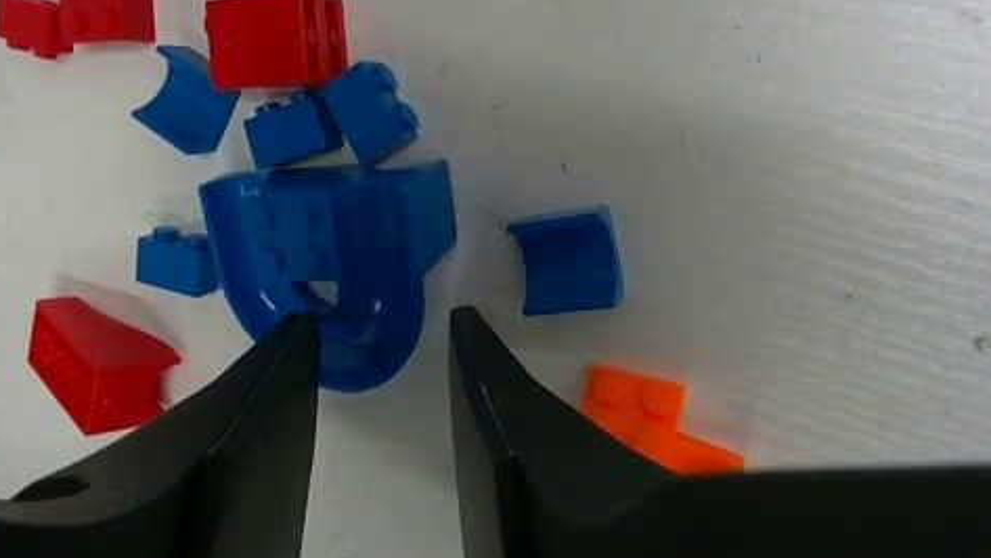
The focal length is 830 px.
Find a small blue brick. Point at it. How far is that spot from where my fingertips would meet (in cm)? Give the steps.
Where the fingertips would meet: at (383, 327), depth ≈ 14.9 cm
Small blue brick: at (378, 124), depth ≈ 14.5 cm
Ahead = object depth − fingertip depth = 14.5 − 14.9 = -0.4 cm
Right of the fingertips ≈ -0.1 cm
Down from the fingertips ≈ -3.6 cm
Total distance = √(ahead² + right² + down²) = √((-0.4)² + (-0.1)² + (-3.6)²) = 3.6 cm
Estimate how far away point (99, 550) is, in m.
0.047
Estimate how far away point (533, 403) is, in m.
0.097
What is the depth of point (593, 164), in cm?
13.8
